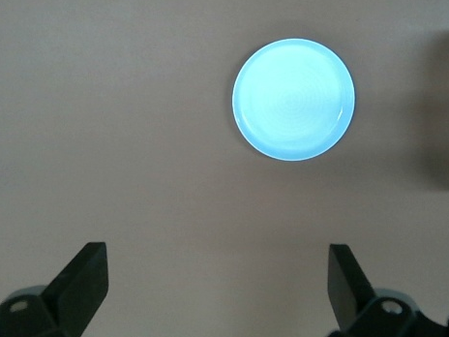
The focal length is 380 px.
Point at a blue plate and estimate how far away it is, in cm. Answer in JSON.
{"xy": [292, 99], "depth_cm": 58.2}
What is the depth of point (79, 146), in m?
0.597
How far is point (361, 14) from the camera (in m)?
0.570
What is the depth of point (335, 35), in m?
0.574
